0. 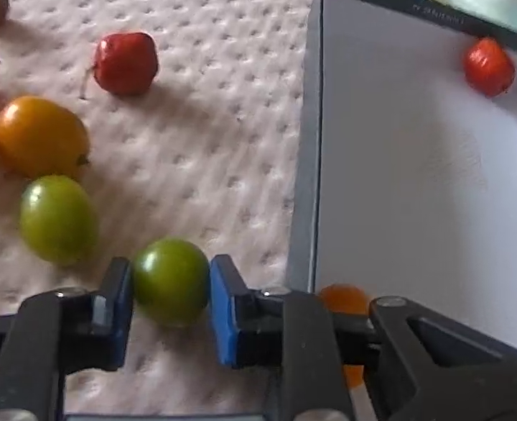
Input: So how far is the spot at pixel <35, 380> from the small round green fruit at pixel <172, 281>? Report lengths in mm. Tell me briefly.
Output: About 79 mm apart.
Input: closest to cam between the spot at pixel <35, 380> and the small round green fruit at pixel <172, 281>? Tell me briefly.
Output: the spot at pixel <35, 380>
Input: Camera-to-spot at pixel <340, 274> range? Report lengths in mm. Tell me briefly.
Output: Estimated at 208 mm.
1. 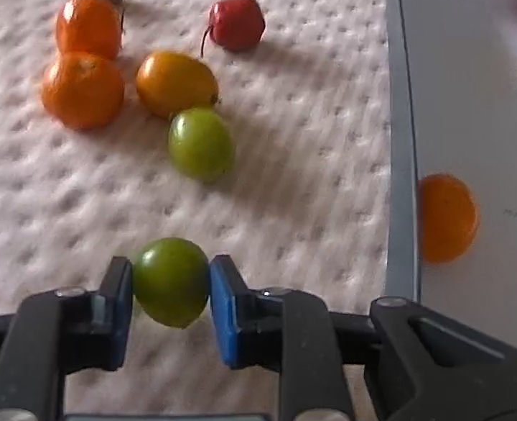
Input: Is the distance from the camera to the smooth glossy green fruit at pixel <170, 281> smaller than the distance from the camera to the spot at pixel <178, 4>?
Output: Yes.
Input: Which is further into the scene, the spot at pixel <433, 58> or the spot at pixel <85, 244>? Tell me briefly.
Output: the spot at pixel <433, 58>
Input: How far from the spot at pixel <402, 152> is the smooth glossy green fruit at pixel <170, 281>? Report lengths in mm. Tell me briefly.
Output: Just about 112 mm.
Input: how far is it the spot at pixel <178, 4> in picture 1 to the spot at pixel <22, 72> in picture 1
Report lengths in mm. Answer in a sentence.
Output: I'd say 113 mm.
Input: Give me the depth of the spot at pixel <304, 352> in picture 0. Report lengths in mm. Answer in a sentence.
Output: It's roughly 81 mm from the lens.
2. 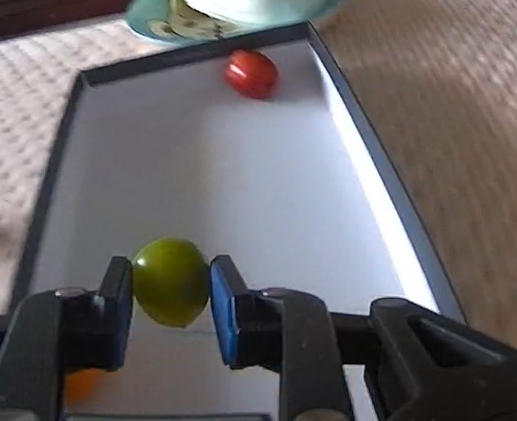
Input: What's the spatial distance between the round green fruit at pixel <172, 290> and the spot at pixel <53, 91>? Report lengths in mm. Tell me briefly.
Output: Roughly 358 mm.
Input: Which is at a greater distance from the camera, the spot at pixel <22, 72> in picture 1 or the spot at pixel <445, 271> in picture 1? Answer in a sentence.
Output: My answer is the spot at pixel <22, 72> in picture 1.
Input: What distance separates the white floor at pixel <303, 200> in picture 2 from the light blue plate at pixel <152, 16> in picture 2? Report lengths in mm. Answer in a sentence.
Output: The distance is about 281 mm.
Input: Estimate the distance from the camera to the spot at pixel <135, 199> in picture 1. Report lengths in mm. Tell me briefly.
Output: About 220 mm.
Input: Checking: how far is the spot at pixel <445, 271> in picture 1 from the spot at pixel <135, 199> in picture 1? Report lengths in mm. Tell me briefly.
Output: About 132 mm.
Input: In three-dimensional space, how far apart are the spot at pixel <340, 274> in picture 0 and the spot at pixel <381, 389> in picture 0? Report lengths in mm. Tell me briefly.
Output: Around 122 mm, point to point.
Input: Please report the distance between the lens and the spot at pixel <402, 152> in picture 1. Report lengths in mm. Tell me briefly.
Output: 209 mm, roughly.
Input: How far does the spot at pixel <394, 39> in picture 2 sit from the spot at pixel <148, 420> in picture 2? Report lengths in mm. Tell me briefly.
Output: Approximately 407 mm.
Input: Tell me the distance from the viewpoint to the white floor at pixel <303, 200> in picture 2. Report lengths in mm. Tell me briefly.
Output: 292 mm from the camera.
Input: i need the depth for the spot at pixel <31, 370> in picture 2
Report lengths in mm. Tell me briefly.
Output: Somewhere near 68 mm.
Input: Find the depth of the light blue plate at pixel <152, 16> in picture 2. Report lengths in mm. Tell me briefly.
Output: Around 473 mm.
